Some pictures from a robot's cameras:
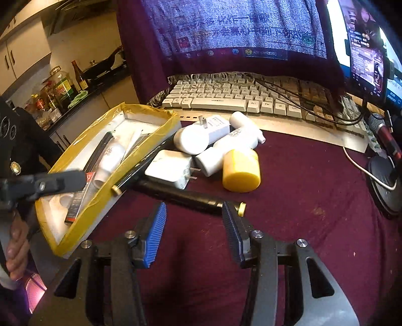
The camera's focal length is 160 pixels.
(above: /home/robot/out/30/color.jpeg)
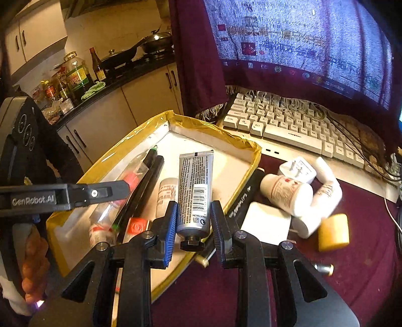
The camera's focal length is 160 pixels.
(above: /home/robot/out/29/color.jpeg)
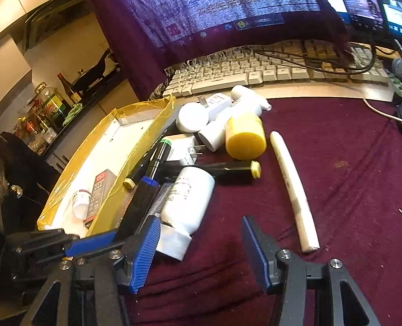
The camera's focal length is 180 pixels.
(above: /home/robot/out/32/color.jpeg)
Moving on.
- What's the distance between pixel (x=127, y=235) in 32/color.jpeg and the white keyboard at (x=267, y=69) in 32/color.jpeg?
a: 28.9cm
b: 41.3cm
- a: 28.9cm
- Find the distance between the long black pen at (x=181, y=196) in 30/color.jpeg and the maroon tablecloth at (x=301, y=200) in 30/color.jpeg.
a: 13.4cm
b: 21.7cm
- a: 13.4cm
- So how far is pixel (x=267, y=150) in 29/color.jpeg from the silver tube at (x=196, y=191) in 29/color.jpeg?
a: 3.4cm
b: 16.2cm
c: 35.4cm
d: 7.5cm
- b: 16.2cm
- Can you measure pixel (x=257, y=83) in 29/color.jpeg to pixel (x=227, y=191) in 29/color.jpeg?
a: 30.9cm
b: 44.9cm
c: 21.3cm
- c: 21.3cm
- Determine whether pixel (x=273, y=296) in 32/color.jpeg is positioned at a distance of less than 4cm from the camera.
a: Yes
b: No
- b: No
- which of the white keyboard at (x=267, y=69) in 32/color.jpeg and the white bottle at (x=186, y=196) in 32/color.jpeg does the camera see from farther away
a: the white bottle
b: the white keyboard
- b: the white keyboard
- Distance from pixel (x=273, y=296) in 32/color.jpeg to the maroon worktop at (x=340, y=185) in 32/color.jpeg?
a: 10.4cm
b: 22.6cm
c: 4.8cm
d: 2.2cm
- a: 10.4cm
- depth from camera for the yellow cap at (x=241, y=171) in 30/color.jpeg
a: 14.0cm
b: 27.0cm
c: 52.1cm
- a: 14.0cm
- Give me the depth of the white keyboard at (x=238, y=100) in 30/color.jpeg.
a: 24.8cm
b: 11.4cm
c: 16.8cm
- a: 24.8cm
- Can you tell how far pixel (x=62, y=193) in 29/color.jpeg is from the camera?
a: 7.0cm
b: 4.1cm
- a: 7.0cm
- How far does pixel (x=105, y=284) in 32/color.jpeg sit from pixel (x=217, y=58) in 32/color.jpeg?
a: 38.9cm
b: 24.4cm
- a: 38.9cm
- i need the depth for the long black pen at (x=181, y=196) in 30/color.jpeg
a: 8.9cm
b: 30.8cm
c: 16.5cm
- c: 16.5cm
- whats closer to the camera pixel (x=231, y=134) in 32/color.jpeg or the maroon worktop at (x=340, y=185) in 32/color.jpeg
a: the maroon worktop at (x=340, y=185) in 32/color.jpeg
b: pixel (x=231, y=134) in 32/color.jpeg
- a: the maroon worktop at (x=340, y=185) in 32/color.jpeg
